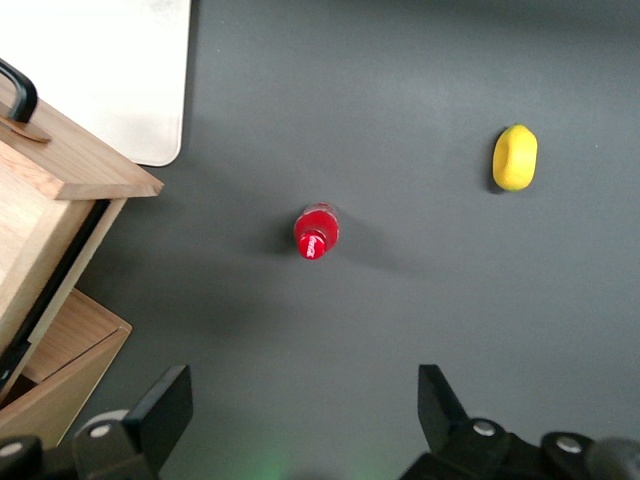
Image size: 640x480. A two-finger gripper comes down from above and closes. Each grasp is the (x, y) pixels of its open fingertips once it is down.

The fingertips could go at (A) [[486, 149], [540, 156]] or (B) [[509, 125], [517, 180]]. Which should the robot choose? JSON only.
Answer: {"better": "A", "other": "finger_hits_object"}

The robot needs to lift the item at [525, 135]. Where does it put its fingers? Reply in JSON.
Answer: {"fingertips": [[481, 158], [541, 159]]}

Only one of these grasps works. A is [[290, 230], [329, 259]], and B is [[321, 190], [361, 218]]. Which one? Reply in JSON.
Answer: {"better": "A", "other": "misses"}

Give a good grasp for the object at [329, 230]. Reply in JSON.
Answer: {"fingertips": [[287, 244], [338, 224]]}

